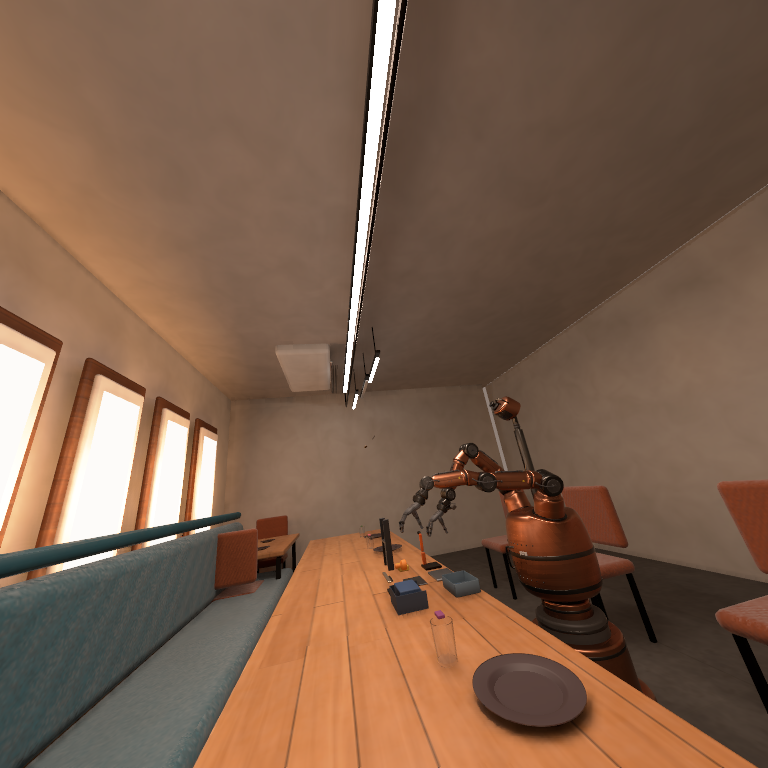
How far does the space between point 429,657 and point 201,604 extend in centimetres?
238.5

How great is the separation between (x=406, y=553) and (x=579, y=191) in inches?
121.37

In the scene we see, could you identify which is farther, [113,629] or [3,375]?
[3,375]

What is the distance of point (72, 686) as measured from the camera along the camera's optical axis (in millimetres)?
1156

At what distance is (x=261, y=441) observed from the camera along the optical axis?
17.231 feet

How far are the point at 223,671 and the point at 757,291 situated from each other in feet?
15.868

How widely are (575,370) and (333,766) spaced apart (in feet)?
16.439

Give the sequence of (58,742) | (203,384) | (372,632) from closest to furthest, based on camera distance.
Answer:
(372,632), (58,742), (203,384)

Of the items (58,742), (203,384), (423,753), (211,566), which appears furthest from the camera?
(203,384)

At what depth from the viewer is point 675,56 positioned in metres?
1.499

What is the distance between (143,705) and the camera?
4.000 feet

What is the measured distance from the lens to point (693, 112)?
1.762m

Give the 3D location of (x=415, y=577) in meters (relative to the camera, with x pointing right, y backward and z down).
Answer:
(0.170, -1.513, 1.047)

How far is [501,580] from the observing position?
11.333ft

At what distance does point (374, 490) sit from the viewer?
5265 millimetres

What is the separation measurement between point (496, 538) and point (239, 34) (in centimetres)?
448.5

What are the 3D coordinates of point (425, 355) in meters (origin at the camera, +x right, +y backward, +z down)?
(0.687, -4.632, -0.472)

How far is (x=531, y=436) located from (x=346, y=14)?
19.002ft

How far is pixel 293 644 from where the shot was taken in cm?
99.8

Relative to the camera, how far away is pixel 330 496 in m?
5.104

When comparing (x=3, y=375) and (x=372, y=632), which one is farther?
(x=3, y=375)

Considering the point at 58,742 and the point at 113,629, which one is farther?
the point at 113,629

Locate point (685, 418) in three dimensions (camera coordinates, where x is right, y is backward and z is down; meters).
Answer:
(3.292, -3.053, 0.377)
